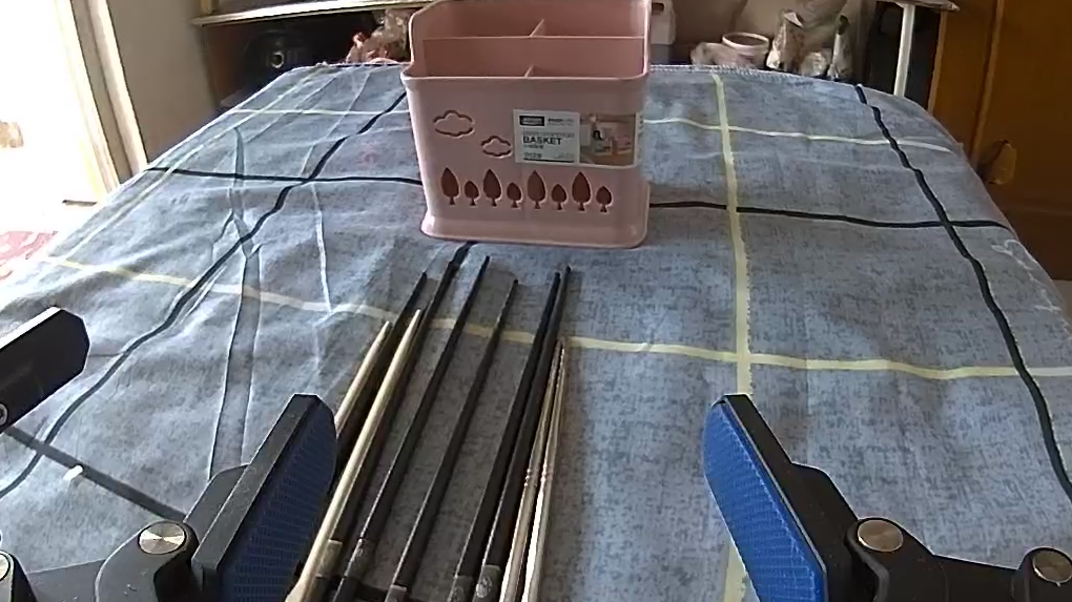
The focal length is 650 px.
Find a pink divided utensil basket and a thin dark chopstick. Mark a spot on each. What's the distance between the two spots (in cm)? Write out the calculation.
Pink divided utensil basket: at (528, 94), depth ≈ 36.5 cm
Thin dark chopstick: at (411, 558), depth ≈ 22.3 cm
Gap across the image ≈ 21.0 cm
Depth gap = 36.5 - 22.3 = 14.2 cm
Total distance = √(gap across the image² + depth gap²) = √(21.0² + 14.2²) = 25.4 cm
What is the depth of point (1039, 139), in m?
1.223
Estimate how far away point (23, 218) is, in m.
2.119
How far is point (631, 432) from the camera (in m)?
0.271
